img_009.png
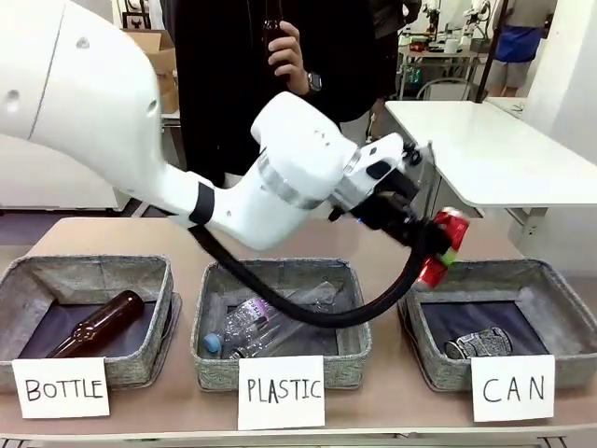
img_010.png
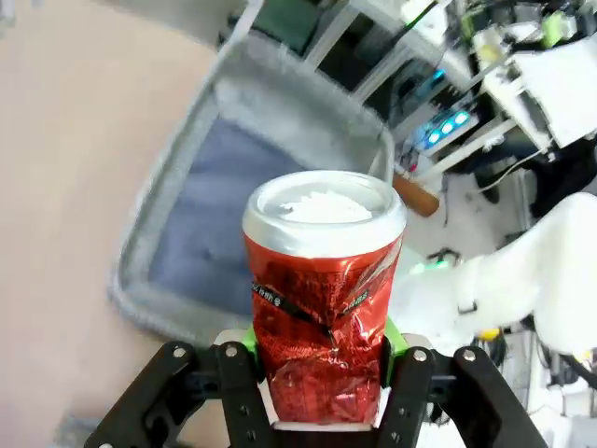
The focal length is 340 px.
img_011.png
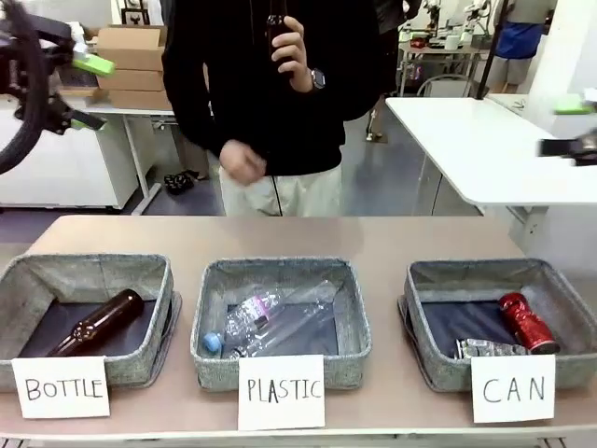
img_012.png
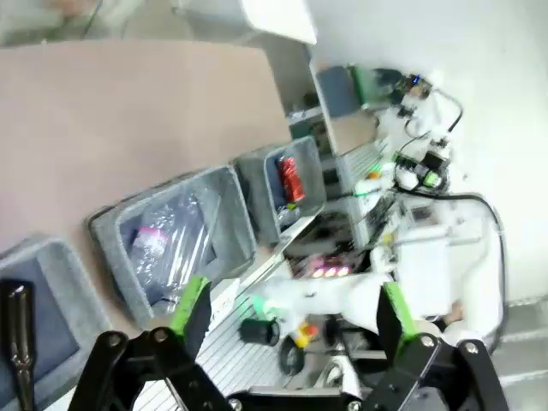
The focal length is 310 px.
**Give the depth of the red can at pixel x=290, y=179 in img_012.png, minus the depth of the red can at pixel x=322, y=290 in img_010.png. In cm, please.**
78.0 cm

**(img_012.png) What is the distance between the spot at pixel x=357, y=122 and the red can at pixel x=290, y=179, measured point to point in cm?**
146.2 cm

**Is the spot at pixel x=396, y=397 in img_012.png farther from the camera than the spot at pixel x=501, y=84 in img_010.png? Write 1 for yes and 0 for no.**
0

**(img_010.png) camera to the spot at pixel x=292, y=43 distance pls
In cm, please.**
154.4 cm

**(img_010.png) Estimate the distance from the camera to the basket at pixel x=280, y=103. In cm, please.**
37.6 cm

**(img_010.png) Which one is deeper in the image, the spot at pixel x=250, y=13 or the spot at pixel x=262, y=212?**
the spot at pixel x=250, y=13

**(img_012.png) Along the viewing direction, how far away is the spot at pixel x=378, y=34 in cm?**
287.1 cm

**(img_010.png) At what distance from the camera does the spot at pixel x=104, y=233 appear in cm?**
29.0 cm

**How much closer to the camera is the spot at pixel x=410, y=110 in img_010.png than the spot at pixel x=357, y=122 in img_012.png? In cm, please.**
64.9 cm

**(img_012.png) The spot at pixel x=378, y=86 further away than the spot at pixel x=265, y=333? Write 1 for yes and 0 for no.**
1

